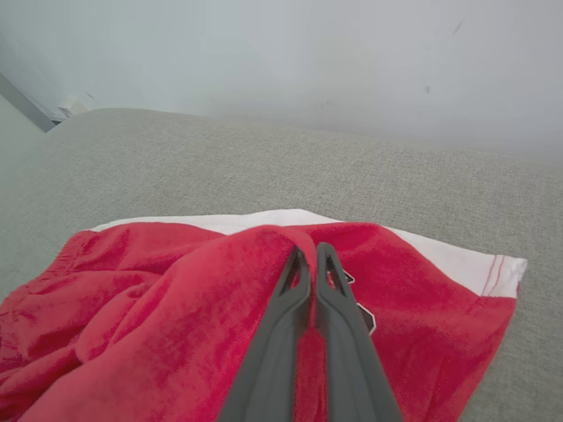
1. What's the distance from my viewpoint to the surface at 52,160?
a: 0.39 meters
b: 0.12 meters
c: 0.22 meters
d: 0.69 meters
a
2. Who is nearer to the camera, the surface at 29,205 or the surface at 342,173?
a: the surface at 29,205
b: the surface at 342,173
b
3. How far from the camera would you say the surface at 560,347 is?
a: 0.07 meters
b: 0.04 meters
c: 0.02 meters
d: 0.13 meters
d
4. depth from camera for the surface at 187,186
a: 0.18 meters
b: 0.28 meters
b
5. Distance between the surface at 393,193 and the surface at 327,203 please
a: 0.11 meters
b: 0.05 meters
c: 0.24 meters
b
